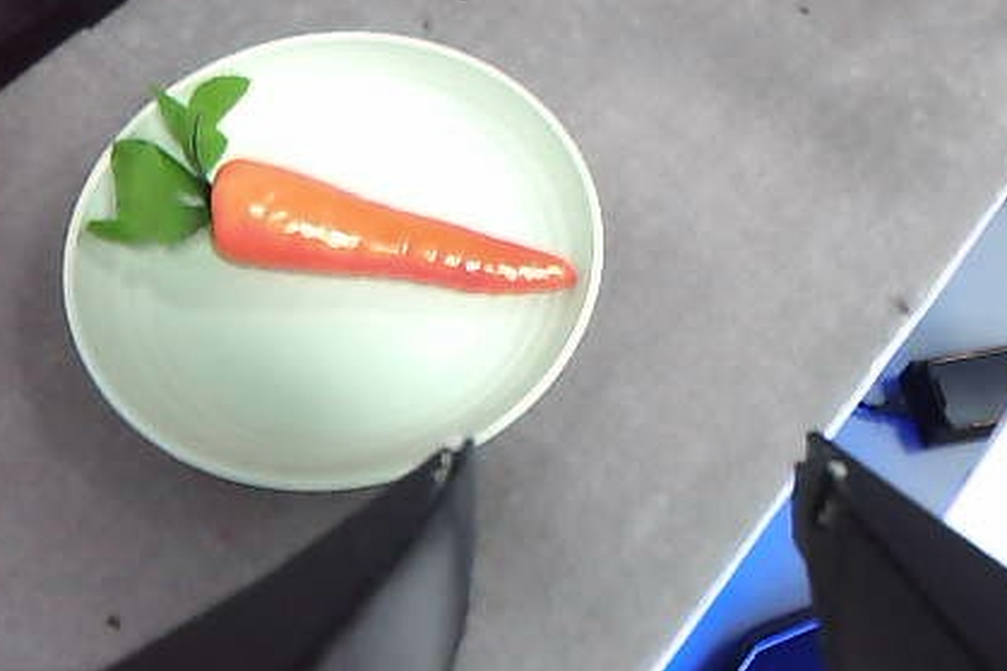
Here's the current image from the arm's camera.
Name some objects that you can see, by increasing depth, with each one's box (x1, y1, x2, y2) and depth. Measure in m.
1. orange carrot: [211, 159, 577, 293], 0.413 m
2. light green plate: [62, 34, 603, 491], 0.415 m

